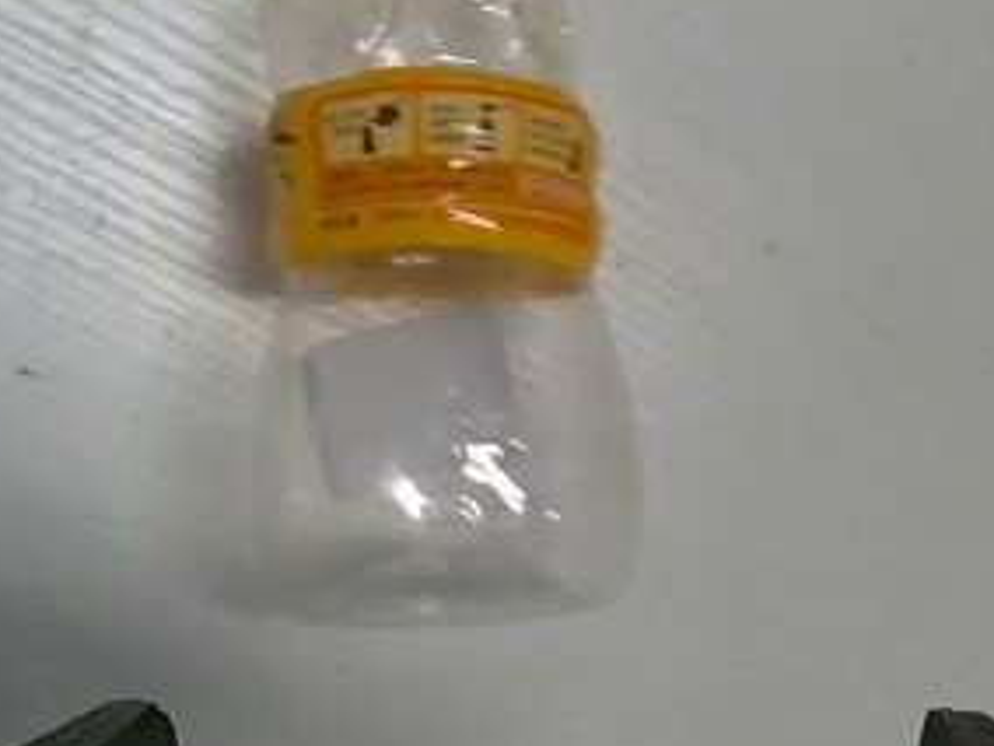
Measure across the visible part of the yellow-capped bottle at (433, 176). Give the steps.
Real size ≈ 5.1 cm
Endpoints: (278, 176), (596, 176)
Size in the image = 596 - 278 = 318 px
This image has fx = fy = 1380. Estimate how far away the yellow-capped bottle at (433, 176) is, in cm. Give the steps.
Depth = focal length × real size / size in the image = 1380 × 5.1 / 318 = 22.1 cm
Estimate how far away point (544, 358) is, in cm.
22.3
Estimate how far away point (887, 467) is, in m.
0.316
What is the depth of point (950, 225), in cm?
31.1
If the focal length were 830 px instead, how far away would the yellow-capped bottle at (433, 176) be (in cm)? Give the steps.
Depth = focal length × real size / size in the image = 830 × 5.1 / 318 = 13.3 cm
